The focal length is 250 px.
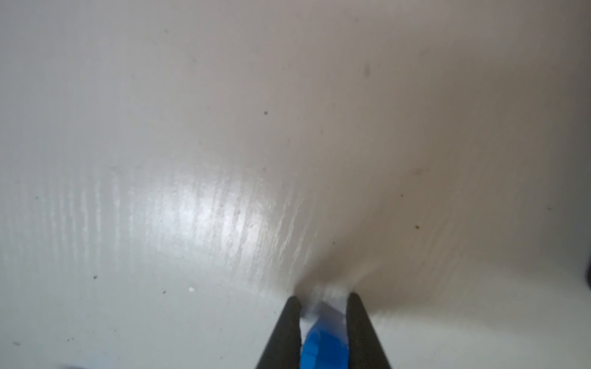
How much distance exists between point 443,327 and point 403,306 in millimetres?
21

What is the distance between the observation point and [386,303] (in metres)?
0.104

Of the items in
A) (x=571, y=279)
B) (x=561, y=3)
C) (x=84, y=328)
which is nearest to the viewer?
(x=561, y=3)

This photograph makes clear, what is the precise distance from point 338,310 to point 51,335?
0.124 meters

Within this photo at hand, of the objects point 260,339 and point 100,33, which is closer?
point 100,33

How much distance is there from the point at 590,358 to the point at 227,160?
0.174 m

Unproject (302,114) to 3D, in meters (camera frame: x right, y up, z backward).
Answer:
(0.003, 0.022, -0.081)

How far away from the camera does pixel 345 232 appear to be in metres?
0.095

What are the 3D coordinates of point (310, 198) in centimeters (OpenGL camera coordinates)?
(0.6, -0.5, -9.2)

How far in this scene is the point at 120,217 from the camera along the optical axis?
9.8 centimetres

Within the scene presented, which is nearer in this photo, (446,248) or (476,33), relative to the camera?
(476,33)

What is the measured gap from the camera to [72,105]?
8.5 centimetres

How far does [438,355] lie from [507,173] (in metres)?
0.081

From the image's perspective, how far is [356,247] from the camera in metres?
0.097

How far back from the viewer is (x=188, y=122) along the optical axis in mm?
84

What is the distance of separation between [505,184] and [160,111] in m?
0.119

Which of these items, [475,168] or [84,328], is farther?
[84,328]

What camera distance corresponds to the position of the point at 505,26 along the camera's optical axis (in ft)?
0.218

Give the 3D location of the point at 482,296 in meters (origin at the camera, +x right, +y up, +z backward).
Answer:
(0.077, -0.043, -0.099)

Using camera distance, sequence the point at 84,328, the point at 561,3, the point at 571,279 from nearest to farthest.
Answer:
the point at 561,3, the point at 571,279, the point at 84,328

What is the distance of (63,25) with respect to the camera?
7.7 centimetres

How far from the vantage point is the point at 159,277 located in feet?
0.350

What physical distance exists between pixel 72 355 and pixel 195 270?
0.238ft
